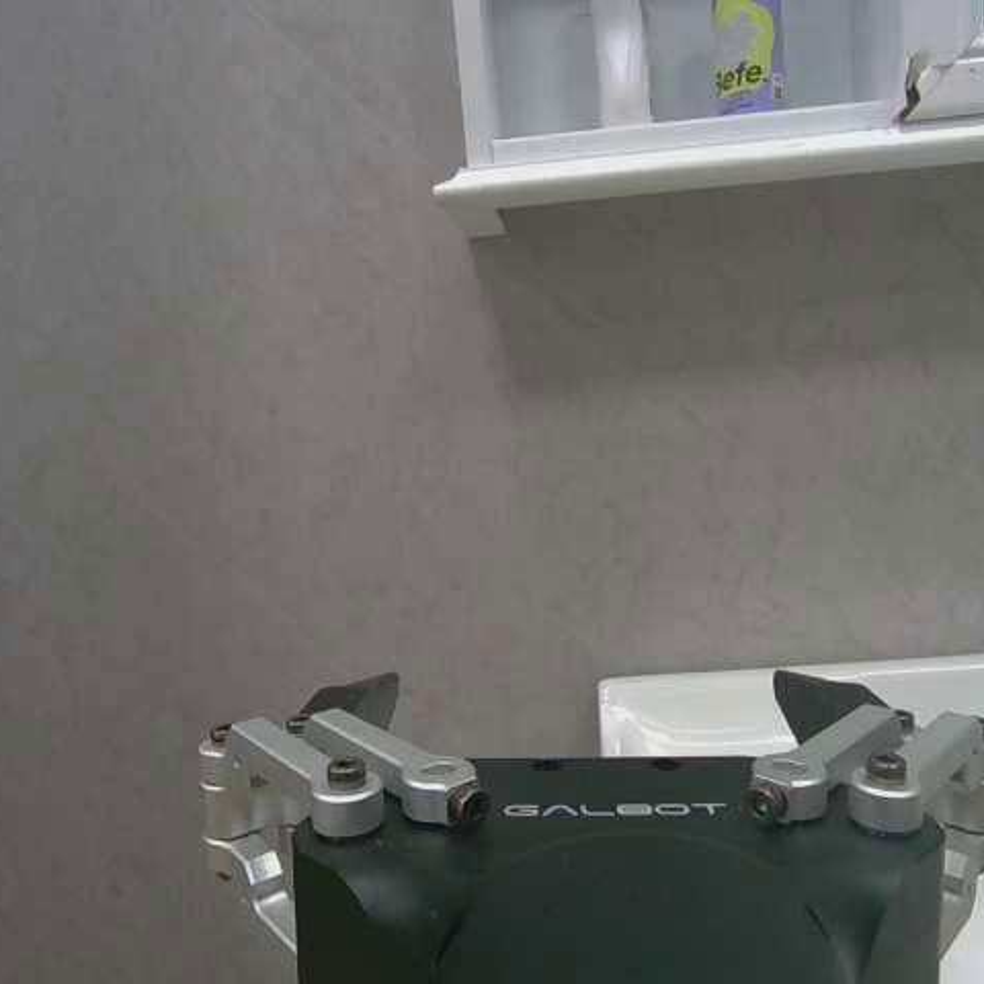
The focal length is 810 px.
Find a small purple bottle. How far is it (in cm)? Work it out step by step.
Pixel: (751, 42)
Opposite edges: (716, 57), (782, 57)
Size in pixels = 782 − 716 = 66 px
Physical size ≈ 4.3 cm
Depth = focal length × physical size ÷ size in pixels = 810 × 4.3 ÷ 66 = 52.8 cm
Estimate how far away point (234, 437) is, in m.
0.68
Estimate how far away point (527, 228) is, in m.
0.63
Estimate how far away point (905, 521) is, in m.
0.65
